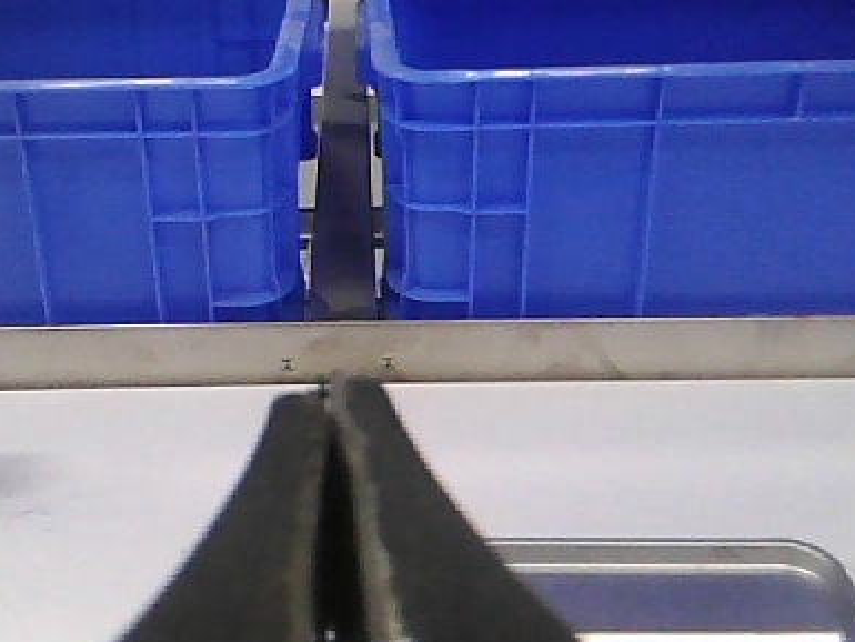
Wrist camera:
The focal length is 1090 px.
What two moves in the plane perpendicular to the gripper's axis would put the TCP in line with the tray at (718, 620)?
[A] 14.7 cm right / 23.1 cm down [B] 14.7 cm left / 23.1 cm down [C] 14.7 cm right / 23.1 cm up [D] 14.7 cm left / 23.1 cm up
A
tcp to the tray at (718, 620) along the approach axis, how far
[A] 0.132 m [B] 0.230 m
B
